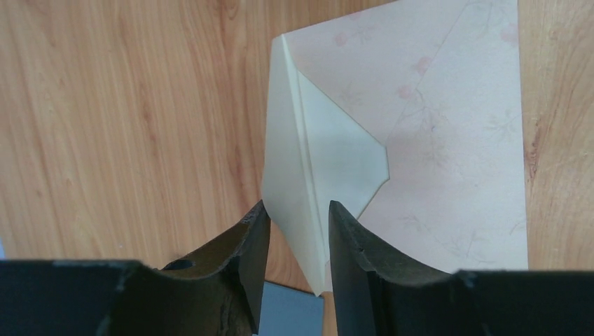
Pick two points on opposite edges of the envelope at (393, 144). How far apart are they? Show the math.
Physical size ≈ 13.7 cm
Endpoints: (264, 150), (522, 140)
Size in pixels = √((522 − 264)² + (150 − 140)²) = 258 px
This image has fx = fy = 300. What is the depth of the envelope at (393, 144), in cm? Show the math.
Distance = focal length × physical size / size in pixels = 300 × 13.7 / 258 = 15.9 cm
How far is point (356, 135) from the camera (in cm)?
16.9
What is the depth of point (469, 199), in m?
0.15
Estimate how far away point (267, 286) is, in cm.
21.6
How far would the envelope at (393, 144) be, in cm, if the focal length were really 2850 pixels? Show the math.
Distance = focal length × physical size / size in pixels = 2850 × 13.7 / 258 = 151.3 cm
